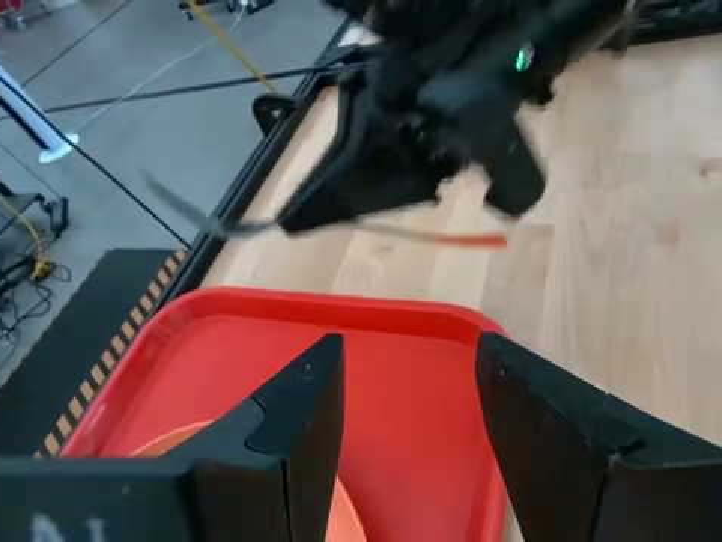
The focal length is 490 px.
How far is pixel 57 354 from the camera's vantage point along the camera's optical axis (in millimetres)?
2155

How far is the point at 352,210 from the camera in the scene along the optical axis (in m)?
0.252

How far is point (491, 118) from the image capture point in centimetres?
17.2

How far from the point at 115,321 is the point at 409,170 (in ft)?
7.360

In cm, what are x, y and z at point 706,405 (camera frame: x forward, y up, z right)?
(29.8, -8.4, 21.6)

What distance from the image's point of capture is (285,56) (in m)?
3.448

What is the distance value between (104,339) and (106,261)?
568 mm

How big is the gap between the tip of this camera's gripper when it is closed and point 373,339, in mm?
307

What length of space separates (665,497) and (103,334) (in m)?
2.398

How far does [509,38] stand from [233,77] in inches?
143.73

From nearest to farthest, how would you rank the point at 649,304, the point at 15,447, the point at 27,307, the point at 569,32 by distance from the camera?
the point at 569,32
the point at 649,304
the point at 15,447
the point at 27,307

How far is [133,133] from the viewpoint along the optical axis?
345.0 centimetres

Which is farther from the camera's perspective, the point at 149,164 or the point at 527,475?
the point at 149,164

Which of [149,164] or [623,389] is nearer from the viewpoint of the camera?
[623,389]

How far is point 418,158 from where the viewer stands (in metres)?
0.232

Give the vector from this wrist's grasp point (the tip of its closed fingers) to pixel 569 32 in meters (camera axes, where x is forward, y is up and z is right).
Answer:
(0.119, 0.133, 0.087)

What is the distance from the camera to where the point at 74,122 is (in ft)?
13.056

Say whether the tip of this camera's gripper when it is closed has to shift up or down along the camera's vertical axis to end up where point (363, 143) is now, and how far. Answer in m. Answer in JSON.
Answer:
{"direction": "up", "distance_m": 0.080}

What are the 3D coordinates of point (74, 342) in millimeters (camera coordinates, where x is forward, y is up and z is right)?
(2172, -319, -1279)

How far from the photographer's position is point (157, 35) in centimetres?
481.6

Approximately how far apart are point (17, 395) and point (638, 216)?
244.8cm

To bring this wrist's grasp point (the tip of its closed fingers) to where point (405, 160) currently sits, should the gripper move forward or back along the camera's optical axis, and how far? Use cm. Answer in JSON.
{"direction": "forward", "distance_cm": 12.4}

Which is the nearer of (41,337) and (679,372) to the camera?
(679,372)

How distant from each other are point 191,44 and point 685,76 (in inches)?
180.72

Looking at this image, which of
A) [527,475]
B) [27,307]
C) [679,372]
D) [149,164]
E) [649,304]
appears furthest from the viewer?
[149,164]

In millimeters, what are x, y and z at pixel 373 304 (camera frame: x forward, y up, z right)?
(411, -28, 11)

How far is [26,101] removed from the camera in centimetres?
347.2
